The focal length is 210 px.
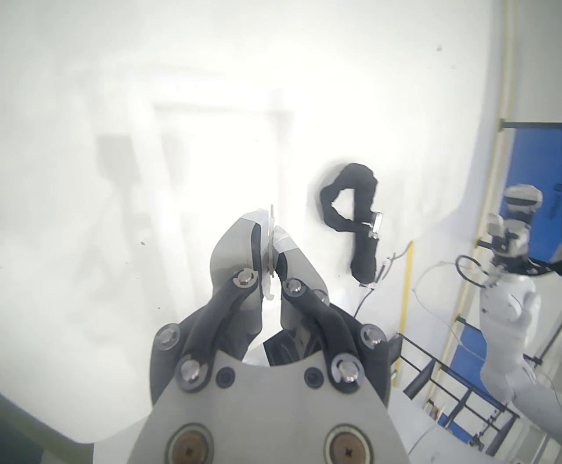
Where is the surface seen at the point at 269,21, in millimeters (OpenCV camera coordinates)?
(-3, -213, 199)

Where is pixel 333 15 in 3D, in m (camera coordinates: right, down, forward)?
(0.072, -0.255, 0.229)

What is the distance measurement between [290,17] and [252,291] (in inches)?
10.97

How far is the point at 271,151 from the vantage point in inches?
9.68

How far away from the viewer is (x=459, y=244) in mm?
2422

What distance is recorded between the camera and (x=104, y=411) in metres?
0.247

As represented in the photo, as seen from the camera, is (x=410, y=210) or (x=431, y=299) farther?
(x=431, y=299)

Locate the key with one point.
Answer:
[272, 215]

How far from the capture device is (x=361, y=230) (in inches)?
13.75

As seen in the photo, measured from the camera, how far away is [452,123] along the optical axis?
439 millimetres

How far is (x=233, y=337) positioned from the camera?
0.263 feet

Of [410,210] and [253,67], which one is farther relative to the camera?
[410,210]

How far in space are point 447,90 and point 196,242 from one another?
1.801 ft

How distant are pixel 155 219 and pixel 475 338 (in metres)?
4.965

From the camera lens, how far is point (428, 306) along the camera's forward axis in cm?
248.1

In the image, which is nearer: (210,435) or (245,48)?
(210,435)

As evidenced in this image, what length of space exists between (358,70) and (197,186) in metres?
0.262

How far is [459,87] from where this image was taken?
410mm
